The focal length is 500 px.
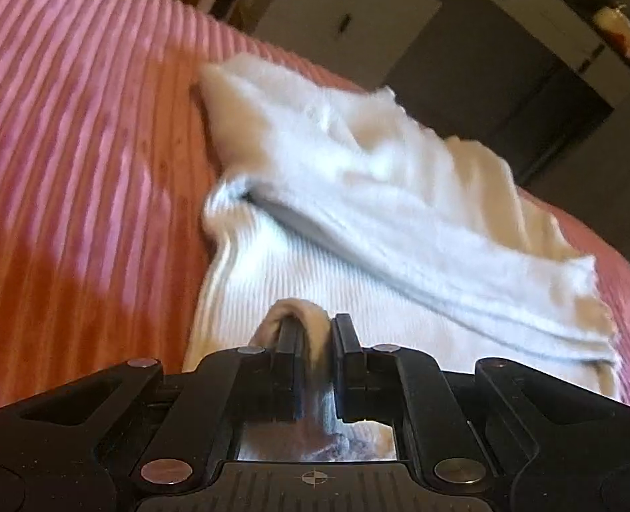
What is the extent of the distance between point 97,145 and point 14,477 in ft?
0.733

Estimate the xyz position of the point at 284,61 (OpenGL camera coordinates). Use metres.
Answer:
(-0.028, 0.176, -0.429)

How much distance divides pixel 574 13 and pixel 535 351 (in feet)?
4.174

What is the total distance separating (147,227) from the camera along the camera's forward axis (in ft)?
0.776

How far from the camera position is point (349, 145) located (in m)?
0.350

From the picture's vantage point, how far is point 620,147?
1.376 m

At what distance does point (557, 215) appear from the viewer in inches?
22.79

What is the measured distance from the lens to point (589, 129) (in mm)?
1532

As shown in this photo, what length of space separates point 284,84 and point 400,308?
17.3 cm

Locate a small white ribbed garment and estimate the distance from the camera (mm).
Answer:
(378,200), 345 mm

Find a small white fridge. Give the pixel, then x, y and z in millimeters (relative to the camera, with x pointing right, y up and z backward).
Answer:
(351, 7), at (99, 646, -1188)

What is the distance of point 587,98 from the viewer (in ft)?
5.148

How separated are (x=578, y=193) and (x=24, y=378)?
5.520 feet

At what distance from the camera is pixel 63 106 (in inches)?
9.76

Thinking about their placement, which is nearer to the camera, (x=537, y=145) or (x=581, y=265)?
(x=581, y=265)

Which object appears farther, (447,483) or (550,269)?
(550,269)

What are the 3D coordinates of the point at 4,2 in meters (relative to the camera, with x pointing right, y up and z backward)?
(-0.217, 0.170, -0.263)

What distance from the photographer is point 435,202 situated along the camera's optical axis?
1.309 ft

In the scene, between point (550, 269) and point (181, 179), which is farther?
point (550, 269)
